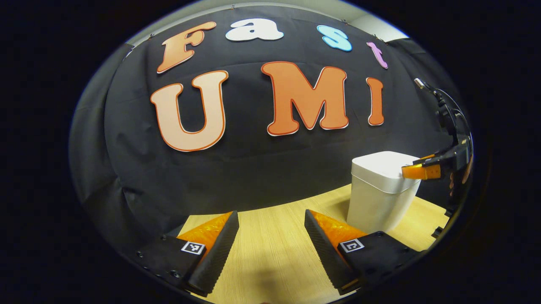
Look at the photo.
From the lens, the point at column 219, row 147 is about 0.448 m away.
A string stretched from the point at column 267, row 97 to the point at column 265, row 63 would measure 0.156 m.
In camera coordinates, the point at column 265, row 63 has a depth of 0.376 m.
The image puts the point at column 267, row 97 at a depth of 0.418 m.
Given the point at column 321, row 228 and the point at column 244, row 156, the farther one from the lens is the point at column 244, row 156.
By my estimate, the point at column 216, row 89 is 0.379 m from the camera.
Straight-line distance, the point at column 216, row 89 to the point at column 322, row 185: 0.619 m.
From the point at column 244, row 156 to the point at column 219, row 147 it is 0.098 m.
